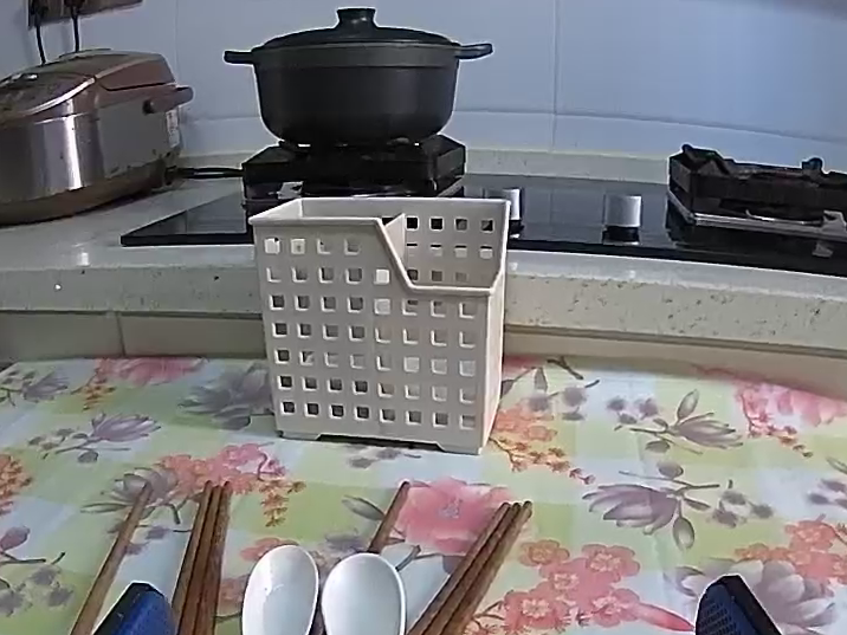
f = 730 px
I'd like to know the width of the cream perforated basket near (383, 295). 147 mm
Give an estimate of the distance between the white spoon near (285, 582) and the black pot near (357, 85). 540 mm
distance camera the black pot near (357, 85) 679 mm
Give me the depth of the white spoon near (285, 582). 312 mm
